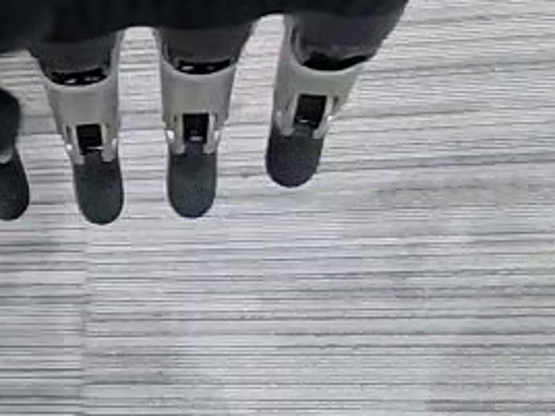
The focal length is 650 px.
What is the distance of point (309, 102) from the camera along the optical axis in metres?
0.139

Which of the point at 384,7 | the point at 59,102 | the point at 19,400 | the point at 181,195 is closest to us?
the point at 384,7

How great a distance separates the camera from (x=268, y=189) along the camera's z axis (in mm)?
582

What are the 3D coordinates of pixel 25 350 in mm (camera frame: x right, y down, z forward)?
(-222, 126, 544)

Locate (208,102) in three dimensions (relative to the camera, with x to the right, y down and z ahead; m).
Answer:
(-0.015, -0.022, 0.143)

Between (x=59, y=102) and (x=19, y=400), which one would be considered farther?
(x=19, y=400)

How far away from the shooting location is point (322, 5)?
0.282 feet

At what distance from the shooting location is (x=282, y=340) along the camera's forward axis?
55.7cm

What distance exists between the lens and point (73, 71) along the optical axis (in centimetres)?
11.4

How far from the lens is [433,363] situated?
560 mm

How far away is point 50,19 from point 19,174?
0.090m

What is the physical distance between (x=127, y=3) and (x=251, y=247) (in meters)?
0.496

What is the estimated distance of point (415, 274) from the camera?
1.883 ft

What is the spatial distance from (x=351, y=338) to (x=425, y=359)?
0.060 meters

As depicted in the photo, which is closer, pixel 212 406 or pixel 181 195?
pixel 181 195

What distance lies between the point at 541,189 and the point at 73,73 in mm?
538

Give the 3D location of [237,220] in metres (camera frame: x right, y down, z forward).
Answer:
(-0.035, 0.011, 0.575)

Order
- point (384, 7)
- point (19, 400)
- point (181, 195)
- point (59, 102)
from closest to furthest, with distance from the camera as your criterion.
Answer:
point (384, 7) → point (59, 102) → point (181, 195) → point (19, 400)

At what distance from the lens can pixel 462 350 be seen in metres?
0.564

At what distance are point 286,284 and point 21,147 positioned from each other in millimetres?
272

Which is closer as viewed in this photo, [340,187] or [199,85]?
[199,85]

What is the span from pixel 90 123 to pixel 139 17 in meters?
0.057

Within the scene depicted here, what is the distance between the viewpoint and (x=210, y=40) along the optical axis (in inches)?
4.11
